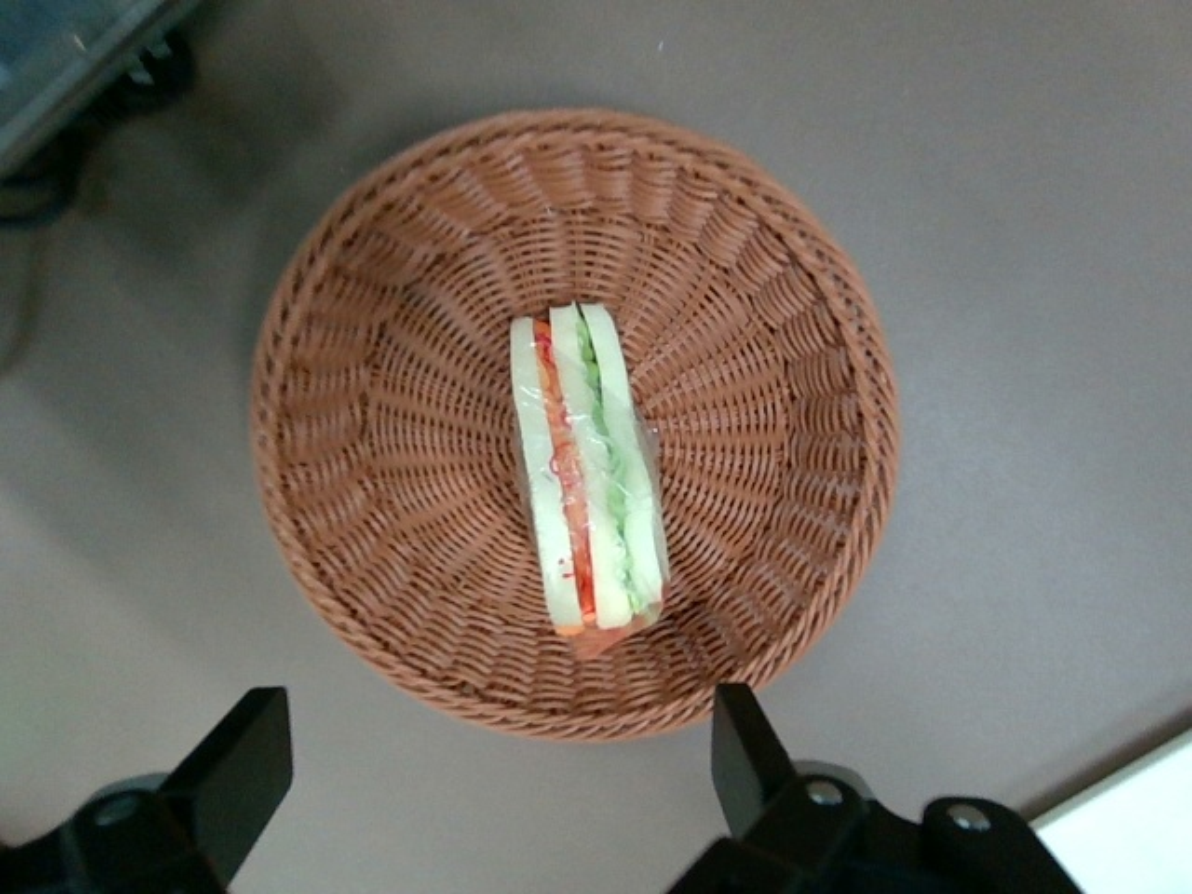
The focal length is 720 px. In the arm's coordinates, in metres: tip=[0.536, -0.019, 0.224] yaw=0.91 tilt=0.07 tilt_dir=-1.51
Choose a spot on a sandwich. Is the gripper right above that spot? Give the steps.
Sandwich: at (591, 477)
Spot straight below the gripper: (583, 530)
Error right in the image ~ 0.003 m
Error up in the image ~ 0.017 m
Image right, in the arm's axes = (cos(yaw), sin(yaw)) = (cos(0.91), sin(0.91)) = (0.614, 0.790)
Image up, in the arm's axes = (-sin(yaw), cos(yaw)) = (-0.790, 0.614)
Move = error right * image right + error up * image up = 0.003 * (0.614, 0.790) + 0.017 * (-0.790, 0.614) = (-0.012, 0.013) m
Goal = tip + move = (0.536, -0.019) + (-0.012, 0.013) = (0.524, -0.006) m
Distance to move = sqrt((-0.012)**2 + 0.013**2) = 0.018 m
Lined up (within 0.02 m)? 0.018 < 0.02, so yes
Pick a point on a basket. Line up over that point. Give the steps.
Basket: at (373, 373)
Spot straight below the gripper: (583, 530)
Error right in the image ~ -0.113 m
Error up in the image ~ 0.051 m
Image right, in the arm's axes = (cos(yaw), sin(yaw)) = (cos(0.91), sin(0.91)) = (0.614, 0.790)
Image up, in the arm's axes = (-sin(yaw), cos(yaw)) = (-0.790, 0.614)
Move = error right * image right + error up * image up = -0.113 * (0.614, 0.790) + 0.051 * (-0.790, 0.614) = (-0.110, -0.058) m
Goal = tip + move = (0.536, -0.019) + (-0.110, -0.058) = (0.426, -0.077) m
Distance to move = sqrt((-0.110)**2 + (-0.058)**2) = 0.124 m
Lined up before moving (within 0.02 m)? 0.124 >= 0.02, so no
